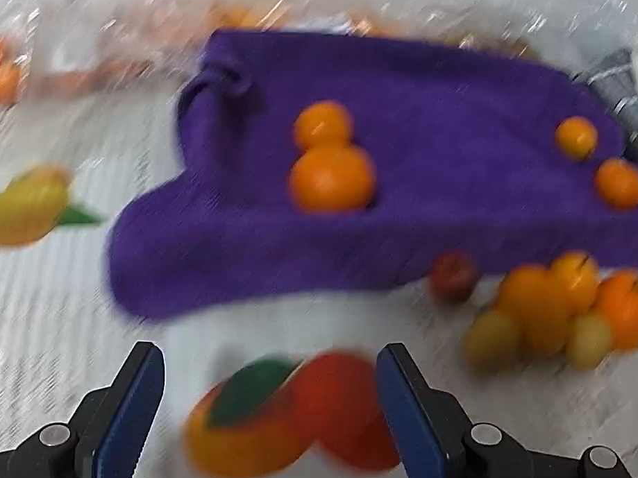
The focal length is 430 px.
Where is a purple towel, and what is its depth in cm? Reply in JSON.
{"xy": [456, 127], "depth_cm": 27.8}
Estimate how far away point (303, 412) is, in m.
0.148
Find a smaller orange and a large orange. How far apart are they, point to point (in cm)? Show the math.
Smaller orange: at (575, 134), depth ≈ 25.3 cm
Large orange: at (332, 177), depth ≈ 19.1 cm
Gap in the image plane ≈ 20.7 cm
Depth gap = 25.3 - 19.1 = 6.2 cm
Straight-line distance = √(gap in the image plane² + depth gap²) = √(20.7² + 6.2²) = 21.6 cm
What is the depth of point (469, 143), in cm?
26.6
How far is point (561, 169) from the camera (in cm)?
25.4
